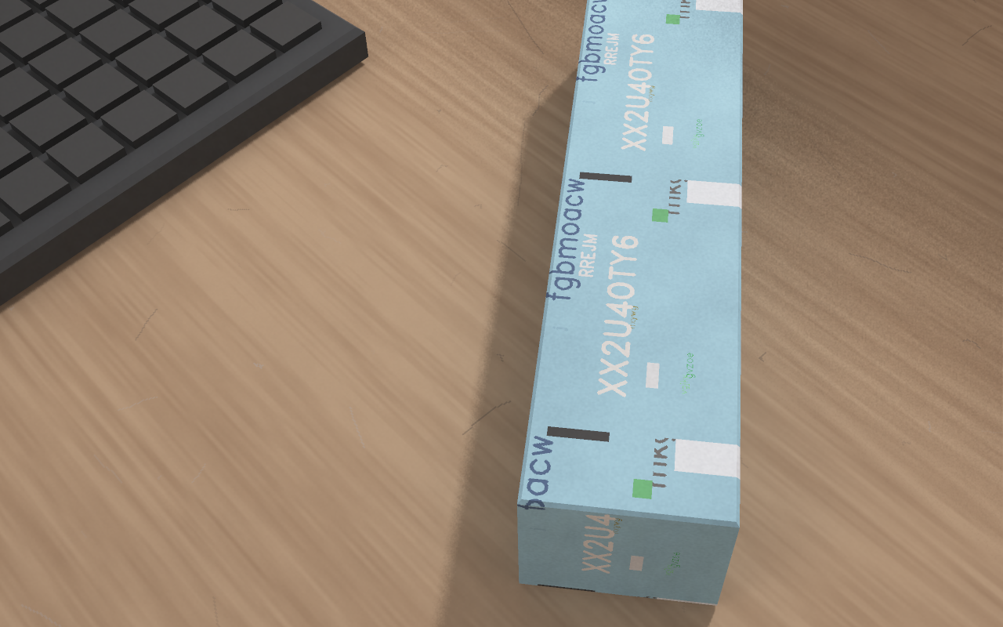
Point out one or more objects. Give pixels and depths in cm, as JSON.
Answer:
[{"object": "box", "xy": [642, 314], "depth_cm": 26.5}]

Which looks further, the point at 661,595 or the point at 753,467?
the point at 753,467

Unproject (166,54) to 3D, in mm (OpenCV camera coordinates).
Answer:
(-104, -80, 360)

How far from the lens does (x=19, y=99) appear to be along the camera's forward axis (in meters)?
0.348

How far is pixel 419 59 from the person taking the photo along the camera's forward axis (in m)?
0.382

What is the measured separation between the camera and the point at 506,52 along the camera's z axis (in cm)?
38.3

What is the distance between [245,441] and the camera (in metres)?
0.292

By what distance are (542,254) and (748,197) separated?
0.064 metres

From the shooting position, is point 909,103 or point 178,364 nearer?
point 178,364

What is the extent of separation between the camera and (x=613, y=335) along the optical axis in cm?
26.1

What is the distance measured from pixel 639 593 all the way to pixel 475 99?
174 millimetres

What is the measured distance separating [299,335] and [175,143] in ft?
0.243

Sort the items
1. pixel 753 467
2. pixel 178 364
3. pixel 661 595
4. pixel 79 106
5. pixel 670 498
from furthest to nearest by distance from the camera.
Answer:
1. pixel 79 106
2. pixel 178 364
3. pixel 753 467
4. pixel 661 595
5. pixel 670 498

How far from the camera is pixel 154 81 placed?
1.164 ft

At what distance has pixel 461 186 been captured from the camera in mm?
345

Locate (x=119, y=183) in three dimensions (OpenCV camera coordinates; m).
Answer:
(-0.108, -0.037, 0.330)

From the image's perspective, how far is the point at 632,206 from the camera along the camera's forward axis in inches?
11.25
